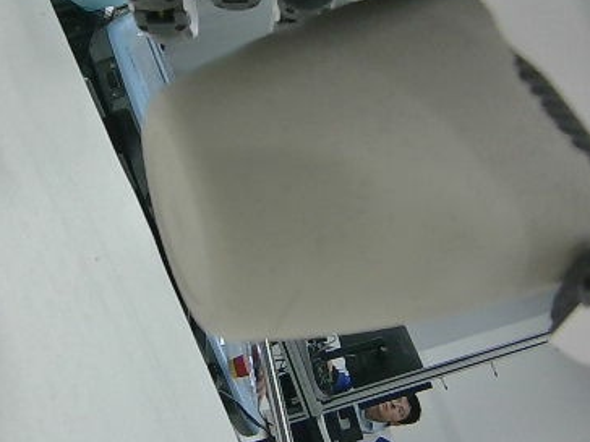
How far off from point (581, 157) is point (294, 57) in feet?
0.149

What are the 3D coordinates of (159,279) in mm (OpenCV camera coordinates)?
(-99, 42, 545)

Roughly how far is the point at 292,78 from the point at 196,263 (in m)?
0.035

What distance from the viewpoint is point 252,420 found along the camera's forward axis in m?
1.059

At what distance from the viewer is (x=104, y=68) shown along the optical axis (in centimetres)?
60.9

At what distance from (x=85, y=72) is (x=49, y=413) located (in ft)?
1.245

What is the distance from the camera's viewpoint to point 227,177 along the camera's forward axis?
11.8cm

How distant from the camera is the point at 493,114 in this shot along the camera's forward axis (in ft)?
0.369

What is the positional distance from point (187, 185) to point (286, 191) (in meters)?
0.017

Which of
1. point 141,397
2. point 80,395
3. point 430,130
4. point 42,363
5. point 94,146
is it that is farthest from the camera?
point 94,146

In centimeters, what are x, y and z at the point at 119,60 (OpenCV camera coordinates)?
(-14.7, -13.4, 60.9)

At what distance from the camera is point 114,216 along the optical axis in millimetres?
474

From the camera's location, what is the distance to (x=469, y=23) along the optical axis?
11.3 centimetres

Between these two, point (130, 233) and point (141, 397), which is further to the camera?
point (130, 233)

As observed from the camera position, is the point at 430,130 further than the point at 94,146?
No

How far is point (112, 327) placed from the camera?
405 millimetres

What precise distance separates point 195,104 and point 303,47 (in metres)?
0.020

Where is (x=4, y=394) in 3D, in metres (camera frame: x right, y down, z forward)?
(-0.102, 0.061, 0.260)

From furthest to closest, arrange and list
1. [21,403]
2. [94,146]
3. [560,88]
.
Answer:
[94,146]
[21,403]
[560,88]

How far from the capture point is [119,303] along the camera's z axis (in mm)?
428

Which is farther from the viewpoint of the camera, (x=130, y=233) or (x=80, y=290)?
(x=130, y=233)

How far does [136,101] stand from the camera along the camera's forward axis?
61.6 cm

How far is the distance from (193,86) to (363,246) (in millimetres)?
39
